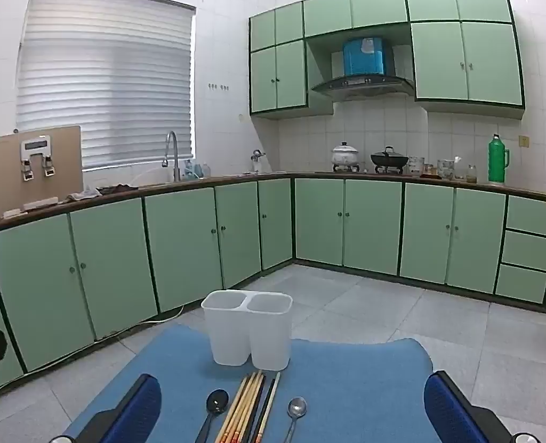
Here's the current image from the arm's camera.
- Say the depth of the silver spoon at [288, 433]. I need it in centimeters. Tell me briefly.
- Around 37.6 centimetres.
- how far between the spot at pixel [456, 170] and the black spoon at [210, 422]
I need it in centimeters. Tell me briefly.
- ~240.0 centimetres
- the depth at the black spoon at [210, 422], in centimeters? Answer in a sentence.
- The black spoon at [210, 422] sits about 40.2 centimetres away.
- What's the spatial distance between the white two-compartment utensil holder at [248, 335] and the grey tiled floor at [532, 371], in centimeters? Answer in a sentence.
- That's roughly 142.3 centimetres.
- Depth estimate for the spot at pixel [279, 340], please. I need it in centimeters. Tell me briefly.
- Close to 51.2 centimetres.
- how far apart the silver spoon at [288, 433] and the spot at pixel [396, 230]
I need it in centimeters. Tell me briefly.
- About 202.4 centimetres, straight-line.
